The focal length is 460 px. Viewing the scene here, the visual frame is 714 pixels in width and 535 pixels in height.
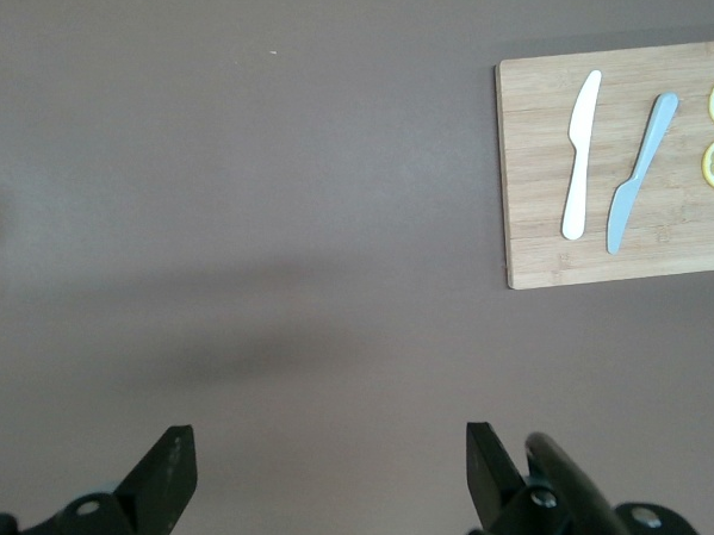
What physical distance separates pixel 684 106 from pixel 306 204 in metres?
0.404

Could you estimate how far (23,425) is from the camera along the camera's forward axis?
50.9cm

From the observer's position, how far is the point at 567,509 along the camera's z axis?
0.103 meters

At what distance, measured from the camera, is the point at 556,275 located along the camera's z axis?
488 mm

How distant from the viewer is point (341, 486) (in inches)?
20.75

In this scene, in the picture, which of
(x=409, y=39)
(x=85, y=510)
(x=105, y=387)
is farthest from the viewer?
(x=105, y=387)

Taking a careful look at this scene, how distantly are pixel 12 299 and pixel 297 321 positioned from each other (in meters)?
0.305

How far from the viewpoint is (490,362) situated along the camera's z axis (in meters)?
0.513

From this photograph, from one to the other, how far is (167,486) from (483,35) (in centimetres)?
49.0

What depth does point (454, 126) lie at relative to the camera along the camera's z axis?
481 mm

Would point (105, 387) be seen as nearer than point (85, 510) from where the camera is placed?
No

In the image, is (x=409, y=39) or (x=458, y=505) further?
(x=458, y=505)

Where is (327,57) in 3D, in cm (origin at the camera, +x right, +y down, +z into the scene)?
(-3.0, -21.5, 46.9)

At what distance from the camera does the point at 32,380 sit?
0.504 metres

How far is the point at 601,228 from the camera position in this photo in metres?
0.482

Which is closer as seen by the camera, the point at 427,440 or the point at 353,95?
the point at 353,95

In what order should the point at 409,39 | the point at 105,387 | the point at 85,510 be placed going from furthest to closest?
the point at 105,387 → the point at 409,39 → the point at 85,510

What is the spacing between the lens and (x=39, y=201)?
0.480 meters

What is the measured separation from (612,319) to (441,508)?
0.290m

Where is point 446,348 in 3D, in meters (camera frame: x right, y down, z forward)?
(0.099, 0.089, 0.510)

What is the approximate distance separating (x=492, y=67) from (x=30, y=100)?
0.476 m

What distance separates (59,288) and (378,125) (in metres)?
0.382

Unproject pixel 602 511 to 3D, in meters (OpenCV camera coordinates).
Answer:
(0.054, 0.054, 0.101)
